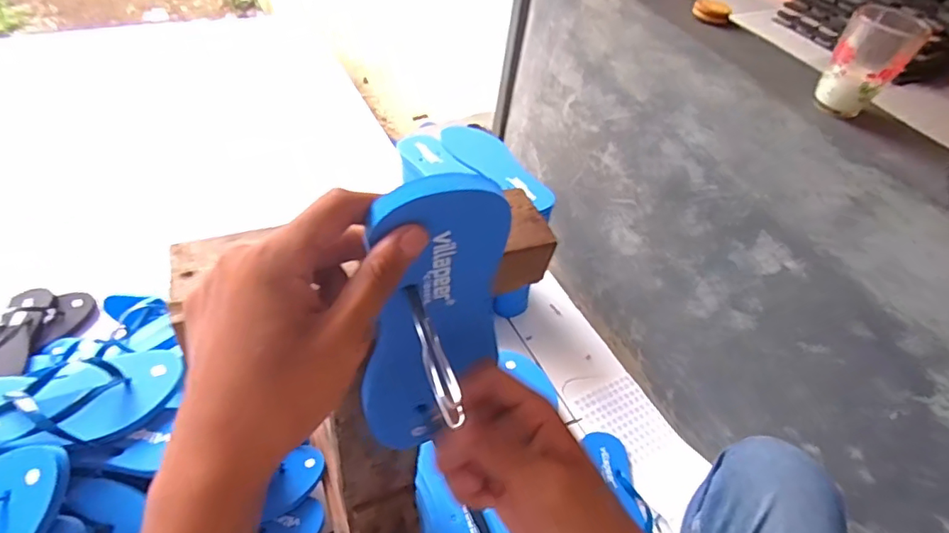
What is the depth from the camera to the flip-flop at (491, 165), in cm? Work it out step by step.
Opposite edges: (443, 129), (555, 202)
Actual span across the line of sight: about 21.8 cm
Apparent span = sqrt((555 - 443)^2 + (202 - 129)^2) = 134 px
Focal length: about 530 px
Distance from the camera = focal length * actual span / apparent span = 530 * 21.8 / 134 = 86.2 cm
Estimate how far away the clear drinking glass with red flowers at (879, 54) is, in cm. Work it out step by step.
Opposite edges: (899, 10), (840, 116)
Actual span across the line of sight: about 12.7 cm
Apparent span = sqrt((899 - 840)^2 + (116 - 10)^2) = 121 px
Distance from the camera = focal length * actual span / apparent span = 530 * 12.7 / 121 = 55.6 cm
